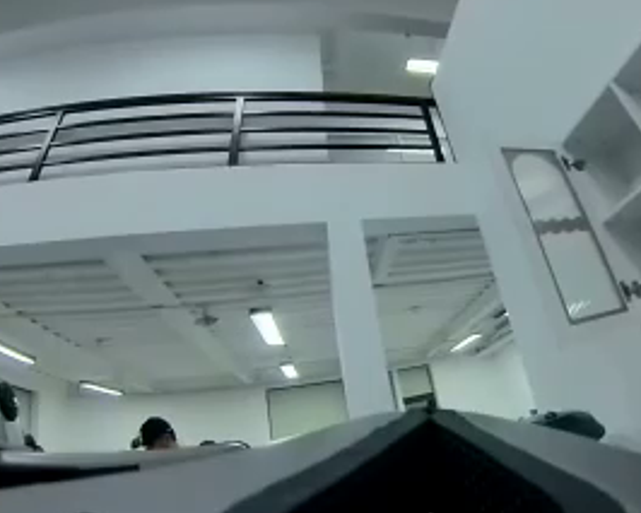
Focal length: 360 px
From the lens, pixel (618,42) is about 0.89 m away.
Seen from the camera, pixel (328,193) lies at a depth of 2.29 m.
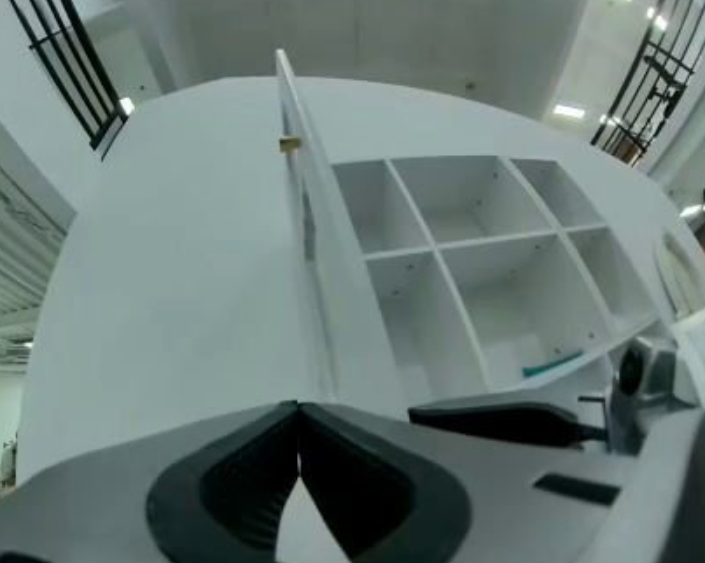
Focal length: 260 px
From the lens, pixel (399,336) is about 0.72 m away.
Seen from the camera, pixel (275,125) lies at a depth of 1.25 m.
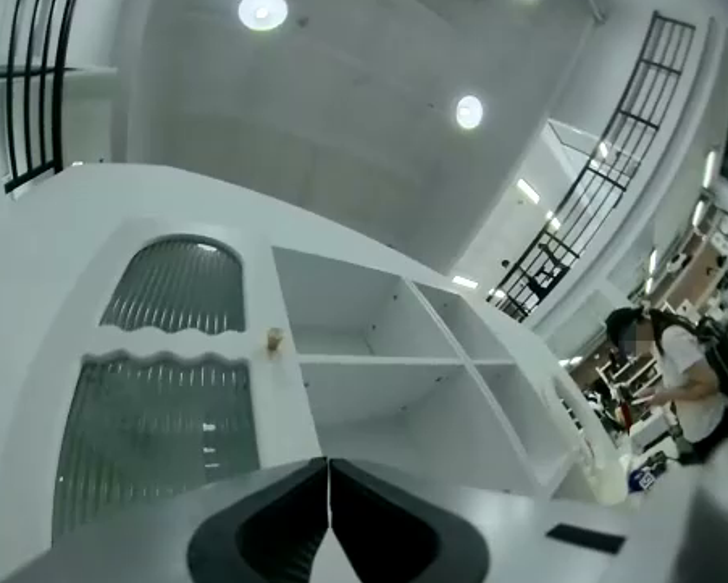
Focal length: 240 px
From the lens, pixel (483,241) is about 5.57 m away.
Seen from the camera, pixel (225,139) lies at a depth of 3.59 m.
